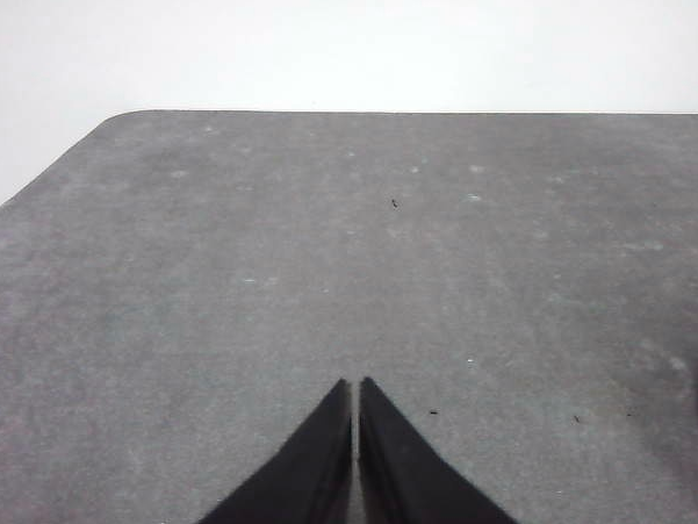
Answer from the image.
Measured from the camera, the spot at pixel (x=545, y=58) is 68.7 cm away.
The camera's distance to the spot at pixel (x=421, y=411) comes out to 27.0 cm.
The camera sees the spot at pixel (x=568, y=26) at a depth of 66.6 cm.
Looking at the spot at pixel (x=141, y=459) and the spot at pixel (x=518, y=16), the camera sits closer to the spot at pixel (x=141, y=459).
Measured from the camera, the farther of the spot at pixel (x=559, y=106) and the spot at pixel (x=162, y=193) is the spot at pixel (x=559, y=106).
